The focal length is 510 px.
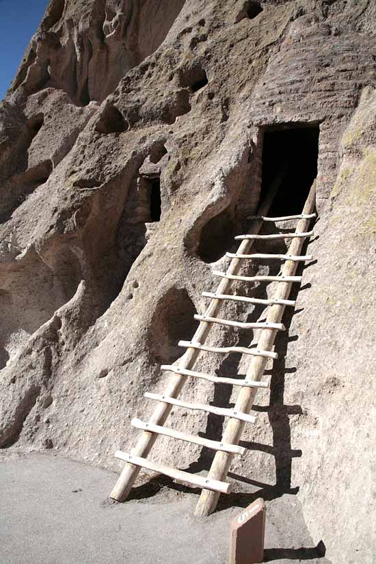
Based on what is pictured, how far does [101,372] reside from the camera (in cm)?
546

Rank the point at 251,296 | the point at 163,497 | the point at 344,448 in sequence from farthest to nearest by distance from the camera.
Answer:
the point at 251,296, the point at 163,497, the point at 344,448

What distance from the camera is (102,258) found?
22.3 feet

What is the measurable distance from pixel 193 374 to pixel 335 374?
3.93 ft

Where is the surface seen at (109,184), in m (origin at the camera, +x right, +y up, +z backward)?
(-1.02, 1.27, -6.66)

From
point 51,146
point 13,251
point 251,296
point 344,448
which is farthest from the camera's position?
point 51,146

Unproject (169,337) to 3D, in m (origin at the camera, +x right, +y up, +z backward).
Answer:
(-0.20, -0.60, -5.57)

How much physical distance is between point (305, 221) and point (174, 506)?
316 cm

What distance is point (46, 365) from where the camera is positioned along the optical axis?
6.00 m

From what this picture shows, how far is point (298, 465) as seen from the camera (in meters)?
3.82

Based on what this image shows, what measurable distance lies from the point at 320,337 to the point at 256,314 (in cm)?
102

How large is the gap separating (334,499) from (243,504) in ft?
2.55

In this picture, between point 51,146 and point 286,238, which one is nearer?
point 286,238

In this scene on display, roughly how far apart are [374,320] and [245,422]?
51.6 inches

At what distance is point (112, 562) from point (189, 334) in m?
2.79

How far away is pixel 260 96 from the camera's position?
609 cm

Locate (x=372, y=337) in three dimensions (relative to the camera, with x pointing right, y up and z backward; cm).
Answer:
(132, -40, -366)

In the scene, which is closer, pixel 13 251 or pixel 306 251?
pixel 306 251

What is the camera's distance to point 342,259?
178 inches

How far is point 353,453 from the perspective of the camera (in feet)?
10.5

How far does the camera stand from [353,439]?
3.26m

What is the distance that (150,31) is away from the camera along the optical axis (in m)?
9.46

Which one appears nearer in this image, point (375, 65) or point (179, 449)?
point (179, 449)
